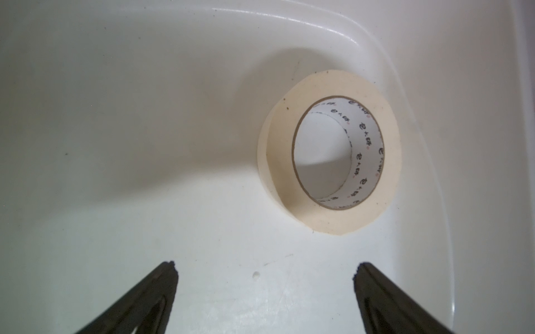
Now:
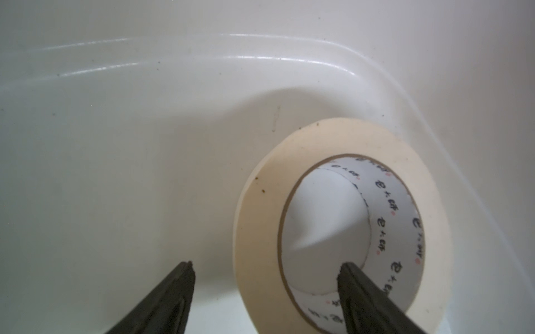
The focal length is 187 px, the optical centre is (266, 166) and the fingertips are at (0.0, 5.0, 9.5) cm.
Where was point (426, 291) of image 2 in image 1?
[378, 192]
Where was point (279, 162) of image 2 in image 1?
[300, 92]
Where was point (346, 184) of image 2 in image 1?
[338, 129]
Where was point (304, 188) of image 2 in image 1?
[310, 124]
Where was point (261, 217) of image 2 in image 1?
[284, 124]
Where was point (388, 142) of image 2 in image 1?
[372, 93]
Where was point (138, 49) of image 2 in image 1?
out of view
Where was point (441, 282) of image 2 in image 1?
[389, 189]
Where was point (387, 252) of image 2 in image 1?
[359, 175]
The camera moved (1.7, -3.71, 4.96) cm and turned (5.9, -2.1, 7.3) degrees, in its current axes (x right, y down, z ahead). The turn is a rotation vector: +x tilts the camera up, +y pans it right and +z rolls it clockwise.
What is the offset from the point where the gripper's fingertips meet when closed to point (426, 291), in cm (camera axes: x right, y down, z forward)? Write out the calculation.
Same point in image 1: (378, 192)
Lens distortion: small
Corrected for the turn = (378, 192) rotated by (-5.9, 2.1, -7.3) degrees = (393, 197)
Shift in y = 197 - 291 = -94 px
Pixels from centre = 197 - 166 = 31 px
Depth = (focal length · move down - pixels from centre · move ahead) / shift = (187 · (-3.71) - 31 · 4.96) / (-94) = (-693.77 - 153.76) / (-94) = -847.53 / (-94) = 9.0 cm
Right of the camera ≈ 7.8 cm
Down from the camera ≈ 5.7 cm
From the fingertips = (right, down, depth) - fingertips = (7.8, 5.7, 9.0) - (0.0, 5.0, 9.5) = (7.8, 0.7, -0.5) cm
Between the fingers? no
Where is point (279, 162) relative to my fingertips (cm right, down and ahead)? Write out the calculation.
Same point in image 1: (300, 92)
Lens distortion: small, but non-square pixels can throw off triangulation
Estimated depth ≈ 8.8 cm
Right of the camera = (x - centre x) · depth / focal length = (279 - 266) · 8.8 / 187 = 0.6 cm
Down from the camera = (y - centre y) · depth / focal length = (162 - 166) · 8.8 / 187 = -0.2 cm
From the fingertips = (right, down, depth) - fingertips = (0.6, -0.2, 8.8) - (0.0, 5.0, 9.5) = (0.6, -5.2, -0.7) cm
Between the fingers? no
